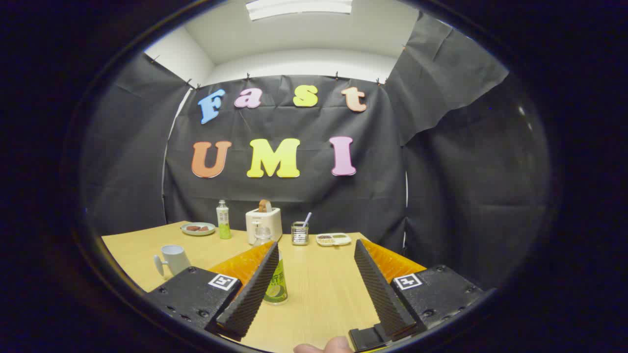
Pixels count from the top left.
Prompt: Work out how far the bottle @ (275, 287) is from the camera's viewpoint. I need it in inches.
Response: 8.4

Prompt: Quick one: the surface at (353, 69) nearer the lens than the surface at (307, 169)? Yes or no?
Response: No.

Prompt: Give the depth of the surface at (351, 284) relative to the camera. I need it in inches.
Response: 12.4

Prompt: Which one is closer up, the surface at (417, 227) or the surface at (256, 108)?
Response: surface at (417, 227)

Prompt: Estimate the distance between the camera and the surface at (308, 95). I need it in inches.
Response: 39.6

